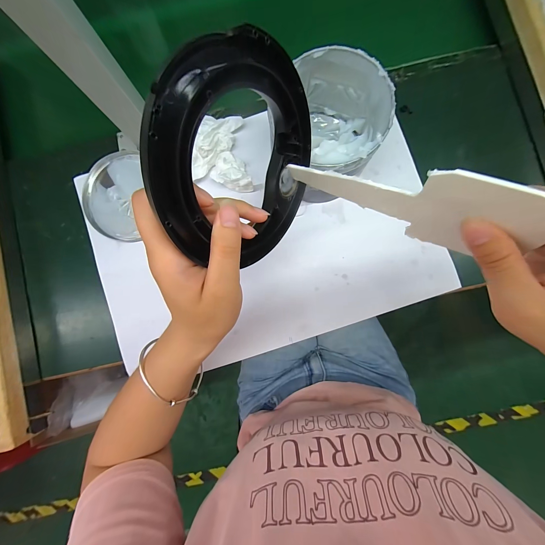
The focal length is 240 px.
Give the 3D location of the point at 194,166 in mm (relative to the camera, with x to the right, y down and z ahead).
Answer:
(-109, -149, 338)

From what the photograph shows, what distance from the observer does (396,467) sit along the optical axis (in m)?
0.193

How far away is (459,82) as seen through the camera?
13.54 inches

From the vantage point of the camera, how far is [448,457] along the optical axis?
0.199 metres

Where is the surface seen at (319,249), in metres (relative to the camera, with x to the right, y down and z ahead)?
(0.067, -0.033, 0.340)

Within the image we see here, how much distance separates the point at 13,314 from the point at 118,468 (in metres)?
0.266

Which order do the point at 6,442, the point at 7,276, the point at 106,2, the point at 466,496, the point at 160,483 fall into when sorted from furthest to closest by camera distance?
the point at 106,2 → the point at 7,276 → the point at 6,442 → the point at 160,483 → the point at 466,496

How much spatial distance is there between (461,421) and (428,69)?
51.25 inches

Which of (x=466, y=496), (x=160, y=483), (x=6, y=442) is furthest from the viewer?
(x=6, y=442)

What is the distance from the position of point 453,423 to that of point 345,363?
0.994m

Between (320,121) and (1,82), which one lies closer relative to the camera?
(320,121)

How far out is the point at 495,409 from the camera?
1.076 meters

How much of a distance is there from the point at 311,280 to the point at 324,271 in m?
0.022

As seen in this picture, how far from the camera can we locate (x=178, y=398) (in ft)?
0.741

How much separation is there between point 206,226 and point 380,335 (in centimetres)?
46.1

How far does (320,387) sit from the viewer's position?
37.3cm

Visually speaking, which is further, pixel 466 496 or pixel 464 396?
pixel 464 396

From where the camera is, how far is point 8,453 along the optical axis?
3.005 ft

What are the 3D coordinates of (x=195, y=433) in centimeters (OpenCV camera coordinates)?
(-32.8, 68.7, 102.9)

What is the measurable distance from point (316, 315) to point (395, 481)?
0.607 ft

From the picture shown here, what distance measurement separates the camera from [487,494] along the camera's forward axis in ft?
0.569

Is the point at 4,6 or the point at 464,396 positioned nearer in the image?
the point at 4,6

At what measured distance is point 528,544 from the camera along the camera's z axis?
149 millimetres
